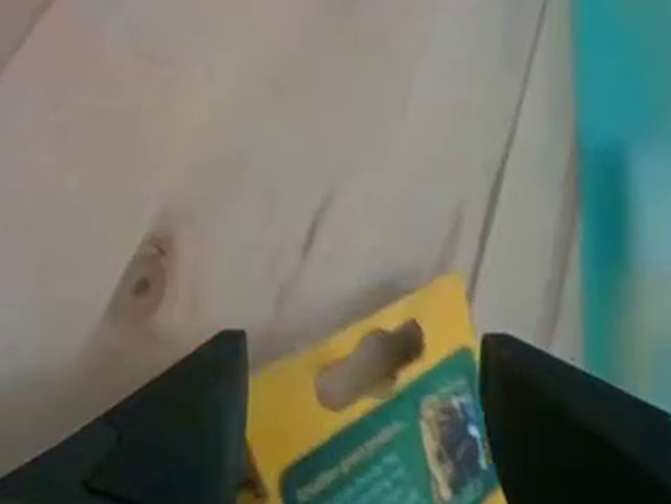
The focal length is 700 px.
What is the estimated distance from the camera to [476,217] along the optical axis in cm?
18.8

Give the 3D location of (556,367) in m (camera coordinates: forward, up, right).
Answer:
(0.093, -0.015, 0.029)

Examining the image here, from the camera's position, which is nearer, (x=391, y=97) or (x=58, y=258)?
(x=58, y=258)

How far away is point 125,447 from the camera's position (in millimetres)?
67

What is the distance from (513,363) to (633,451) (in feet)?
0.086

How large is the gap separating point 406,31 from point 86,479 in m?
0.140

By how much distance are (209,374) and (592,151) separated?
0.187 metres

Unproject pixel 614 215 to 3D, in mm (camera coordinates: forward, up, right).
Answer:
(228, 12, 90)

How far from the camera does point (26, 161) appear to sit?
0.099 metres

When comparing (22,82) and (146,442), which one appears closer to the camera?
(146,442)

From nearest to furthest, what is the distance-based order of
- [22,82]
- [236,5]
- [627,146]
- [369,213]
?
[22,82]
[236,5]
[369,213]
[627,146]

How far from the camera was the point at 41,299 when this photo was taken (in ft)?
0.323

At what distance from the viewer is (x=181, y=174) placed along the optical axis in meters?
0.118

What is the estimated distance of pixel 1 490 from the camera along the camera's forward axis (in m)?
0.059

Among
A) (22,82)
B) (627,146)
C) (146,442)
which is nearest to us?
(146,442)

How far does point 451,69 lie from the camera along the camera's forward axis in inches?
7.31

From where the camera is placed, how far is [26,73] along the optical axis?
0.100m

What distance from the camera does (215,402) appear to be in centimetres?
8.1

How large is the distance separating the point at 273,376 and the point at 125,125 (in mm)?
49

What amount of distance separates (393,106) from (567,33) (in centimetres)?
10.9

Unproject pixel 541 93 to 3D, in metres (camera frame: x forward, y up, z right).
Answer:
(0.223, 0.051, 0.065)

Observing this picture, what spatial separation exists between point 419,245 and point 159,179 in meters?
0.073

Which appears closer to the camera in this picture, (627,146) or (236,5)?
(236,5)
